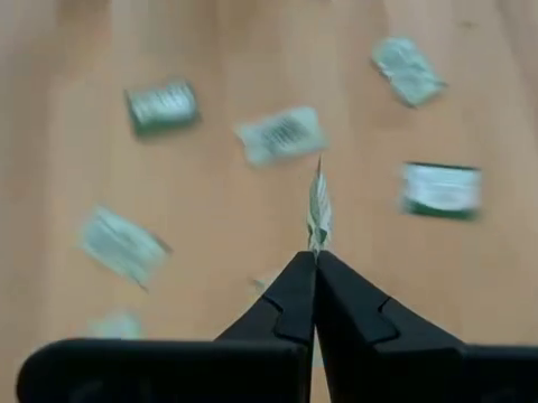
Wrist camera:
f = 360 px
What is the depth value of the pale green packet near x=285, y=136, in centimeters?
28.1cm
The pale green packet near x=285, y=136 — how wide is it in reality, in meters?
0.036m
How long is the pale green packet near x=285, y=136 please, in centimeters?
6.1cm
